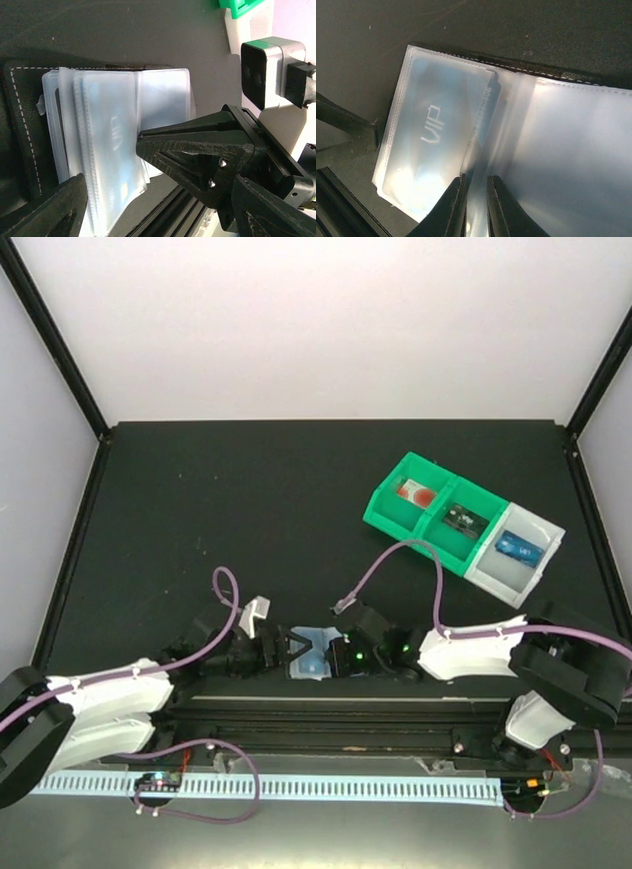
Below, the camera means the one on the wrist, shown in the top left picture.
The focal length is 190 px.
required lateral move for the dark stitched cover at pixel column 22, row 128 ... left
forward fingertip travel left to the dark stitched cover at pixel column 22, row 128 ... 6 millimeters
